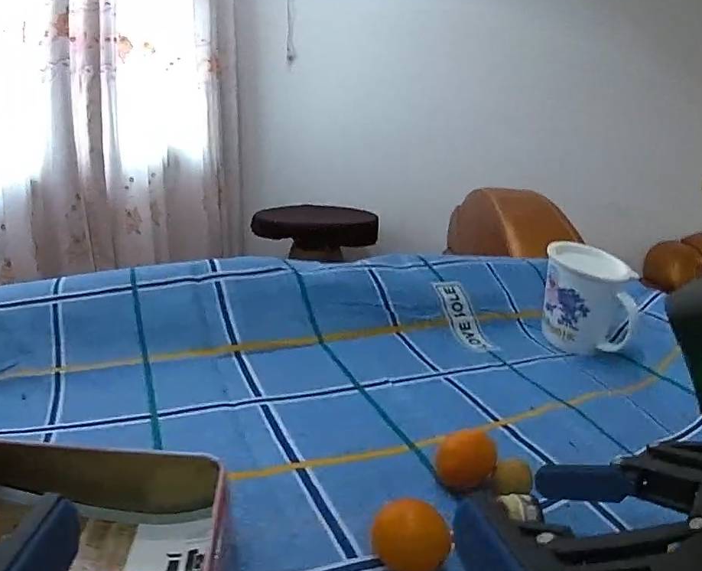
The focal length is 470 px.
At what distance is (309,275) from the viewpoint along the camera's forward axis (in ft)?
1.465

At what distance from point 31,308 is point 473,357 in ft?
1.348

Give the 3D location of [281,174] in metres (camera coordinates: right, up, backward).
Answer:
(-0.370, 0.633, -2.572)

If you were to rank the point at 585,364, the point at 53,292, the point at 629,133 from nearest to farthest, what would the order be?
1. the point at 53,292
2. the point at 585,364
3. the point at 629,133

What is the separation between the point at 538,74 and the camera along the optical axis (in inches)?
88.40

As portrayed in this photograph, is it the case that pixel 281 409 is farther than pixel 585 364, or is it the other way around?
pixel 585 364

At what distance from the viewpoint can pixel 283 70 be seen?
95.10 inches

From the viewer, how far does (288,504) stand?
0.227 m

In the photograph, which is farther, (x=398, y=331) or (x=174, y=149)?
(x=174, y=149)

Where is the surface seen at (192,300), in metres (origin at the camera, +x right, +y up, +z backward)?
(-0.142, -0.012, -0.403)

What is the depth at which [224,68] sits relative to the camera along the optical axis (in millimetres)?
2197

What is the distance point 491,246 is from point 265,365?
50.78 inches

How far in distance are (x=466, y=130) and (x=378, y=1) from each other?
2.790 feet

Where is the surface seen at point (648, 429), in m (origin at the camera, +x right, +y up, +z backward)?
(0.253, -0.103, -0.318)

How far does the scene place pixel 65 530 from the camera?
8.1 cm

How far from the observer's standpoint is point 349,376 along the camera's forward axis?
369 millimetres

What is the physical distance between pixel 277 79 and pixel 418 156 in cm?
87.4

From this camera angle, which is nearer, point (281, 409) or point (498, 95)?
point (281, 409)

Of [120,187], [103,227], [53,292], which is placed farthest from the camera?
[120,187]

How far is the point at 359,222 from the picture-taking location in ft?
7.000

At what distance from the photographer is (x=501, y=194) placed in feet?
5.121

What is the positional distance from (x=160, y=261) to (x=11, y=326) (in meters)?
1.553

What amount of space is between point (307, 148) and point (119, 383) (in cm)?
235.5
